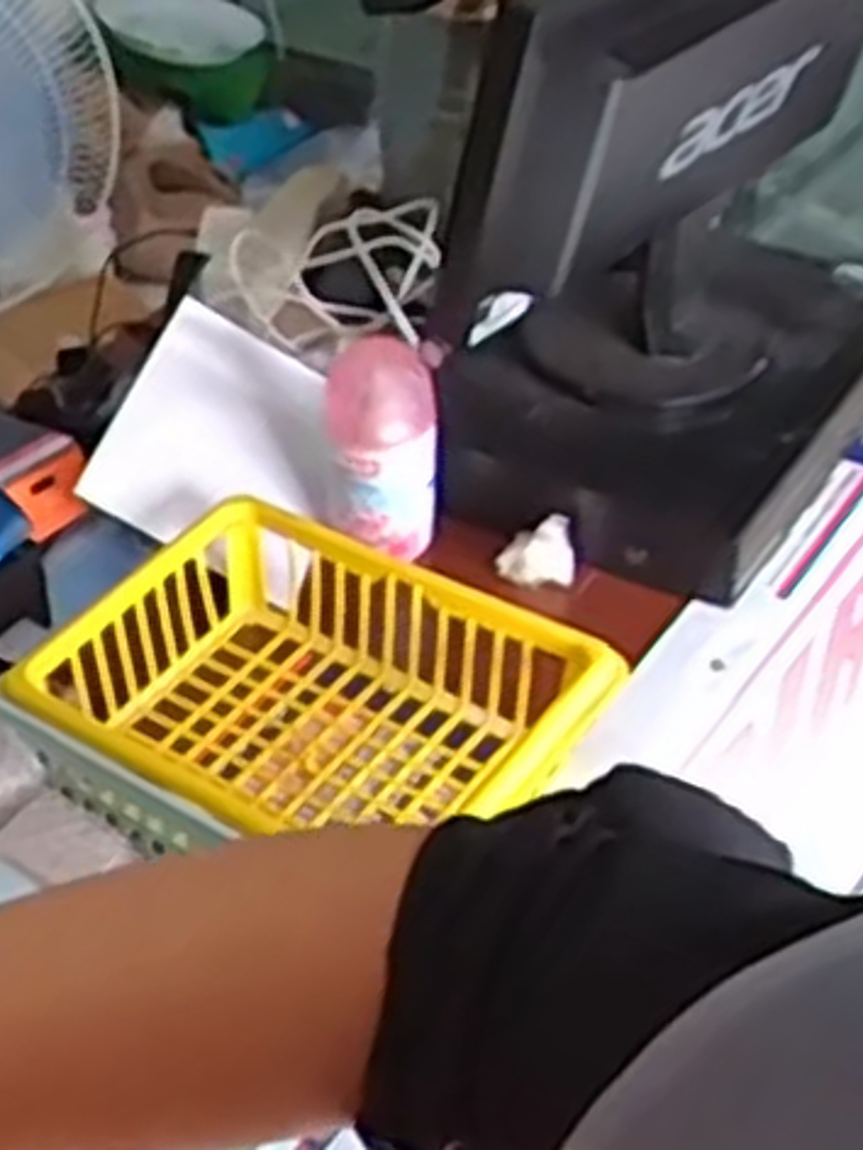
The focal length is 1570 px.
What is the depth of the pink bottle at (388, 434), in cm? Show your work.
Edge pixels: (381, 335), (381, 551)
Actual span ~ 12.9 cm
Apparent span = 551 - 335 = 216 px
Depth = focal length * actual span / apparent span = 1570 * 12.9 / 216 = 93.8 cm
